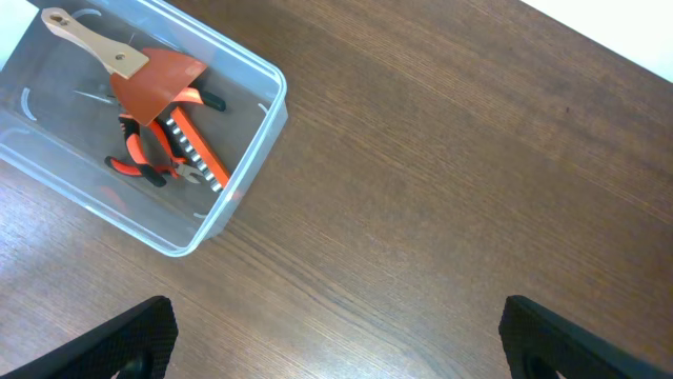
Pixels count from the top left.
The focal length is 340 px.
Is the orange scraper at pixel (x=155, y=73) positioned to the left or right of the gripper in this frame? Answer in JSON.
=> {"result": "left"}
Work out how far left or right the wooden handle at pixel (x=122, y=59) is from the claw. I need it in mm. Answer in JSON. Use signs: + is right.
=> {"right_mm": -232}
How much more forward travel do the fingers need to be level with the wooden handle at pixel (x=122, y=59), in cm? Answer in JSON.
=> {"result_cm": 32.0}
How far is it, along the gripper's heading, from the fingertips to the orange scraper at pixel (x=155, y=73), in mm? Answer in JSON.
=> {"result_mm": 316}
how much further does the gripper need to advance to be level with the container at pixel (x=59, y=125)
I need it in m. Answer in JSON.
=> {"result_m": 0.313}
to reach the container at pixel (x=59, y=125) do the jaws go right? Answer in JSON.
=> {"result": false}
